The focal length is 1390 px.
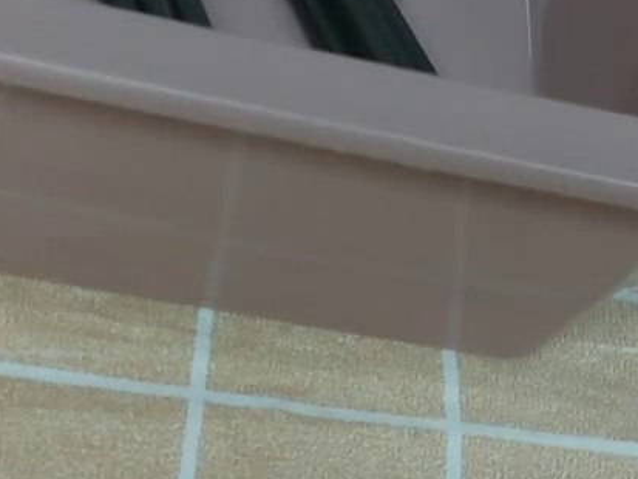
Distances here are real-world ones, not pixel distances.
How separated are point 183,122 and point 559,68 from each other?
145 millimetres

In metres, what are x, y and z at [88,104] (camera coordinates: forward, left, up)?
(0.192, 0.032, 0.019)

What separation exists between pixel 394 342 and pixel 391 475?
0.090ft

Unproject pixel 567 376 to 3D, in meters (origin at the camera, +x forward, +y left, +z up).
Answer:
(0.263, -0.047, -0.026)

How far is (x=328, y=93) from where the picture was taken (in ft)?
0.581

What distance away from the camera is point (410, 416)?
249mm

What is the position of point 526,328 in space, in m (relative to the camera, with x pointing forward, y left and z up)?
(0.247, -0.037, -0.016)

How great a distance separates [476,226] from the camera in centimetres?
21.1

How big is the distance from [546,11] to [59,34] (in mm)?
184

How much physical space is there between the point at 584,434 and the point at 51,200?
0.106 meters

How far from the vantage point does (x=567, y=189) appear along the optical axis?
0.181 meters

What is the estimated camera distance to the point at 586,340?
0.270 meters

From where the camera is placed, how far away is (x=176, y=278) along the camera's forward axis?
242mm

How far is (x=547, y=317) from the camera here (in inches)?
9.48

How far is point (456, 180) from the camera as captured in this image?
0.197 meters

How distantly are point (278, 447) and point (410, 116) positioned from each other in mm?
81

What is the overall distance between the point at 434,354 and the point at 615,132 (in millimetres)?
85

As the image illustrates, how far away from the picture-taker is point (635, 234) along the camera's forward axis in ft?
0.677
